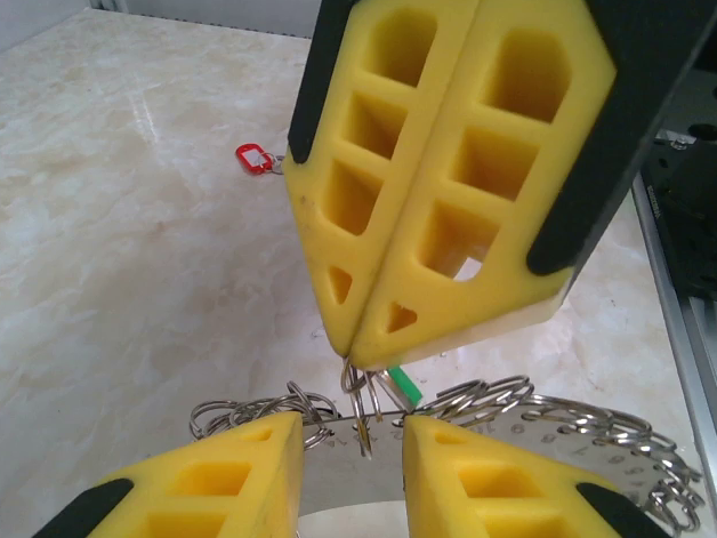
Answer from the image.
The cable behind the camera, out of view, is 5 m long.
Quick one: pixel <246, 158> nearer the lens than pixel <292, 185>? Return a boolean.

false

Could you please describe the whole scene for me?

Yellow and black gripper fingers are seen above a pale, marble-patterned surface, with another pair of yellow fingers at the bottom edge. Shiny metal rings and hooks hang along a curved metal rim. A red tag and a green piece can also be seen.

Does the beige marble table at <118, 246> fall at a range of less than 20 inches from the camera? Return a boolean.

true

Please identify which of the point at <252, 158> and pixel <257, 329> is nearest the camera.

pixel <257, 329>

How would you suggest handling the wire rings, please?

Lift them gently, avoiding tangles.

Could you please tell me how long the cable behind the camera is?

It is 5 m long.

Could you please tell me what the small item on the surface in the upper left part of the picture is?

It is a red plastic tag with a white label and a metal ring.

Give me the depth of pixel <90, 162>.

15.2 inches

